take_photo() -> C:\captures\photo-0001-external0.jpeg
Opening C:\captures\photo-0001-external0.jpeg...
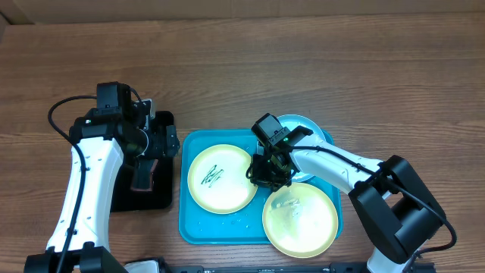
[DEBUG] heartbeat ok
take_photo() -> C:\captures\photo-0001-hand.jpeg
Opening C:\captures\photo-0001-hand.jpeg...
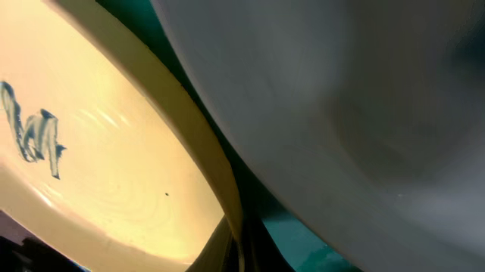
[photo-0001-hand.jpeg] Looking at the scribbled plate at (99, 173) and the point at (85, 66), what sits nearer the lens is the point at (85, 66).
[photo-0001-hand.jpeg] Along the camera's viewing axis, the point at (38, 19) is 0.079 m out.
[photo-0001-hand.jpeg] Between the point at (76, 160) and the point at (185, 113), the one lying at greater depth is the point at (76, 160).
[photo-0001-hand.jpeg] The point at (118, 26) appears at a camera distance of 0.068 m.
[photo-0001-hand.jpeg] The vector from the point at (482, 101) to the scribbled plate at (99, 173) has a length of 0.146 m.
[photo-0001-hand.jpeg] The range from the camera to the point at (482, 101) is 0.044 m.
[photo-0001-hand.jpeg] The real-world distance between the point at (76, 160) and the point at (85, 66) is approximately 0.063 m.
